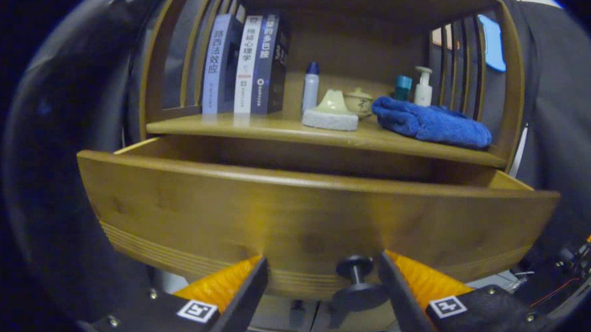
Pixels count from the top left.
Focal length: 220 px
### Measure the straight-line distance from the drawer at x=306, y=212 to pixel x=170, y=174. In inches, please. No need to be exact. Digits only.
4

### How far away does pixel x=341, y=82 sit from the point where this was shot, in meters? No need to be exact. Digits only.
0.52

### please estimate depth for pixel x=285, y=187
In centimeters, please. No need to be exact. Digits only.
13

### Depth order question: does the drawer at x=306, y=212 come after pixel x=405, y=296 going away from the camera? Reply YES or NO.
YES

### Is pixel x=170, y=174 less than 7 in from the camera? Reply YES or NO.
YES

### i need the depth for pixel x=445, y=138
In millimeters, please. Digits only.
252

